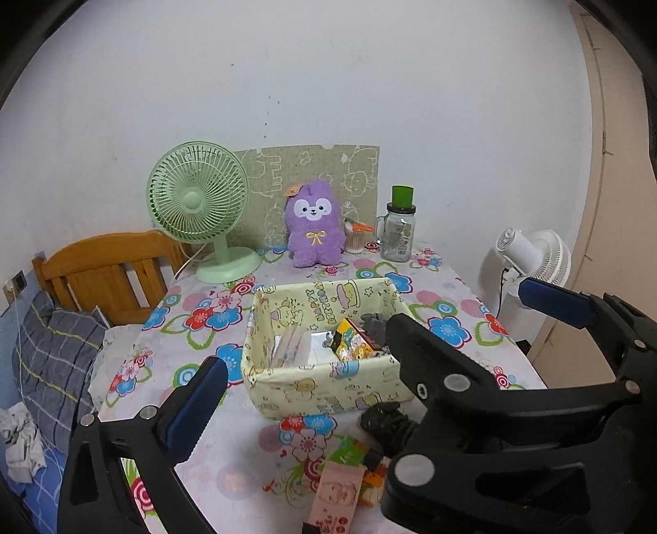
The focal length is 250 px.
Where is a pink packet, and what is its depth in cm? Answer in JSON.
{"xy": [338, 490], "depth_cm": 17.9}
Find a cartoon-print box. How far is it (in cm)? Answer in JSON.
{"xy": [341, 386], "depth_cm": 24.4}
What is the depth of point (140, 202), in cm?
57.2
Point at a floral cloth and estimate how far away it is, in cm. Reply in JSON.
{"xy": [251, 470], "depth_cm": 21.6}
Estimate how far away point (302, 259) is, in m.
0.59
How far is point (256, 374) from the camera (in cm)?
22.0
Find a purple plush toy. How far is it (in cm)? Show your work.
Position in the image: (311, 212)
Edge pixels: (287, 227), (338, 220)
Apparent size = √((338 − 287)² + (227 − 220)²) = 51 px
Physical size ≈ 12.3 cm
Depth = focal length × physical size ÷ apparent size = 250 × 12.3 ÷ 51 = 60.3 cm
